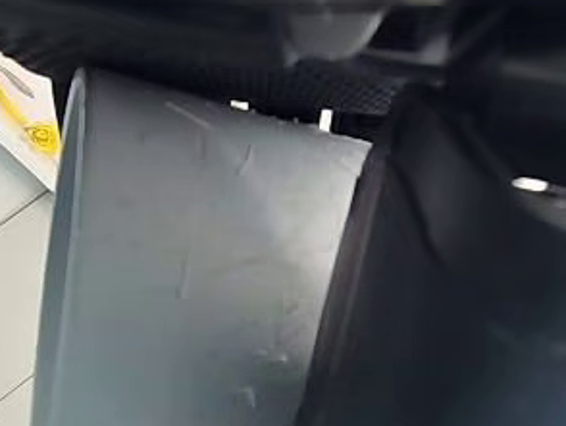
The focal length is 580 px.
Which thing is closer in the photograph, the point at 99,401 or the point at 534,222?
the point at 534,222

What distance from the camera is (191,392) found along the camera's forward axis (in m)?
0.081

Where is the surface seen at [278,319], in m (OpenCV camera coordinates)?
(-0.001, 0.016, 0.084)

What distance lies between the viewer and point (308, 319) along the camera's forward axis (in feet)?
0.281

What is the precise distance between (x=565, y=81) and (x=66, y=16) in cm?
4.3

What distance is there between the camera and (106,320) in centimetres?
7.7

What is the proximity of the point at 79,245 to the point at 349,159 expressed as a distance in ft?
0.139

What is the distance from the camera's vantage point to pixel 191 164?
8.1 cm

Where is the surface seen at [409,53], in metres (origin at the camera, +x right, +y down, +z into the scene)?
(0.012, -0.015, 0.056)

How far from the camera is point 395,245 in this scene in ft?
0.182

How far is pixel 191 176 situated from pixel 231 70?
1.6 cm

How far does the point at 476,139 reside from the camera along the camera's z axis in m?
0.050

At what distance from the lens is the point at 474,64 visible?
0.172ft

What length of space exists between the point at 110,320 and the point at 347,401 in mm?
34

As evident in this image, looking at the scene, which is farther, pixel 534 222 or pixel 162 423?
pixel 162 423

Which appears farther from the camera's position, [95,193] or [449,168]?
[95,193]

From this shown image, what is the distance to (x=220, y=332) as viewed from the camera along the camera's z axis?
82 mm

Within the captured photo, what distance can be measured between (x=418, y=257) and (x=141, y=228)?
0.131ft

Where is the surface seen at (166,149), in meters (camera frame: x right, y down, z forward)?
(-0.016, -0.008, 0.080)

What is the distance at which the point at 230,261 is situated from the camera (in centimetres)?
8.2
